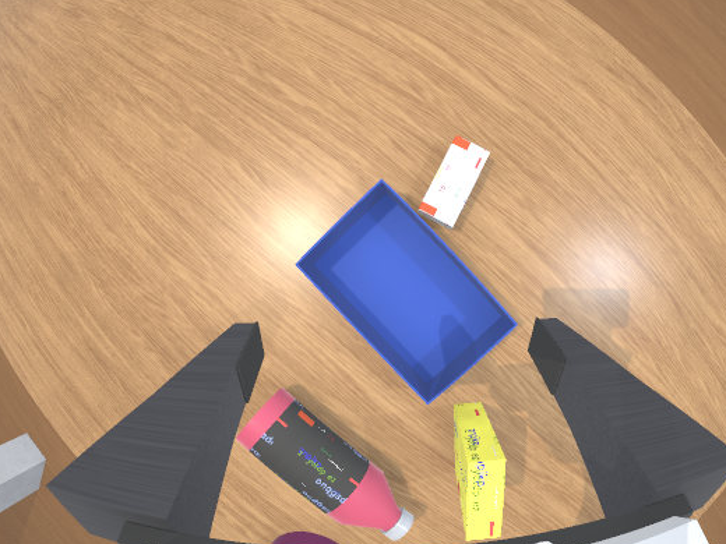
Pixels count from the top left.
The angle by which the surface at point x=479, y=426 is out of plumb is 0°.
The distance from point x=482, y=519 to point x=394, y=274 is 19.9 centimeters.
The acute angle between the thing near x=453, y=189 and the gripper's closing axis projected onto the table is 62°.
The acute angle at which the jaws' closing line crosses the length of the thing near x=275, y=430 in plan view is 41°.
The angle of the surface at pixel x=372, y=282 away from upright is 90°.
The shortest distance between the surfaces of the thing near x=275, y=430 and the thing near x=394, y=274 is 7.8 centimeters.
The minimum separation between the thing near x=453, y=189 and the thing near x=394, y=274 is 0.5 centimeters.
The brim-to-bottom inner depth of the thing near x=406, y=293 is 4.5 centimeters.
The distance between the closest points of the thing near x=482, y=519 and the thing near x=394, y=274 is 2.9 centimeters.
